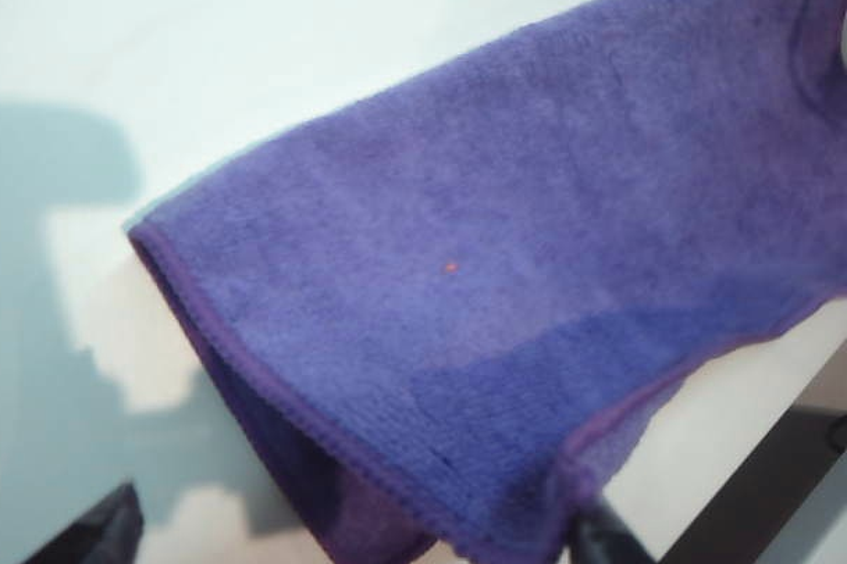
**Determine if the end effector, advanced 30 centimetres along its pointing direction, would still be short of the cloth at (444, 293).**
no

**Gripper needs to go left or right to reach the cloth at (444, 293)?**
right

